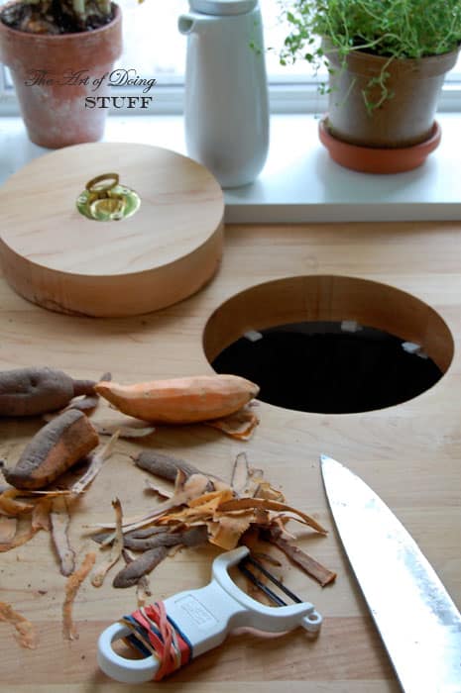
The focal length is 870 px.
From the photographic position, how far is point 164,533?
2.25 ft

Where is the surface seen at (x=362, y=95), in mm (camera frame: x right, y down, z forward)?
(152, -289, 1004)

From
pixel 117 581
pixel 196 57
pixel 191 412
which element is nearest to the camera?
pixel 117 581

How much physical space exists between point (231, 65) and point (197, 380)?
390 mm

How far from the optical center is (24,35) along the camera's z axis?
993 millimetres

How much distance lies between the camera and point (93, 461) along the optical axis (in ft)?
2.44

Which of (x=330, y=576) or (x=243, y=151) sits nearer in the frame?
(x=330, y=576)

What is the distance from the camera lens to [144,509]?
706 mm

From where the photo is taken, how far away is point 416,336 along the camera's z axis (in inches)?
37.6

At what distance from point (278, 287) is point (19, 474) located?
0.38 metres

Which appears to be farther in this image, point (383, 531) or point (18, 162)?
point (18, 162)

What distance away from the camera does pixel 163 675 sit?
577 mm

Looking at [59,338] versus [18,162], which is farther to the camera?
[18,162]

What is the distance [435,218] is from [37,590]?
65cm

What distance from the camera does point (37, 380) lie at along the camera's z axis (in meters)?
0.78

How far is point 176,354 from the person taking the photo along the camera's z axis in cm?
85

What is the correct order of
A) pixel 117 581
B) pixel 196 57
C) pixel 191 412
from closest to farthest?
pixel 117 581 → pixel 191 412 → pixel 196 57

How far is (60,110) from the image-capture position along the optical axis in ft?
3.54

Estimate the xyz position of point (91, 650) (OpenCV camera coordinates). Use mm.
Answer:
(-96, 210, 601)

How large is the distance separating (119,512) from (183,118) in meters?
0.61

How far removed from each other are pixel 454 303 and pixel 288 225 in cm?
23

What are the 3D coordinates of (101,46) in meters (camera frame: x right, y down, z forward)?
(-0.15, -0.35, 1.02)

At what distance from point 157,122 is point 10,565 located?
749mm
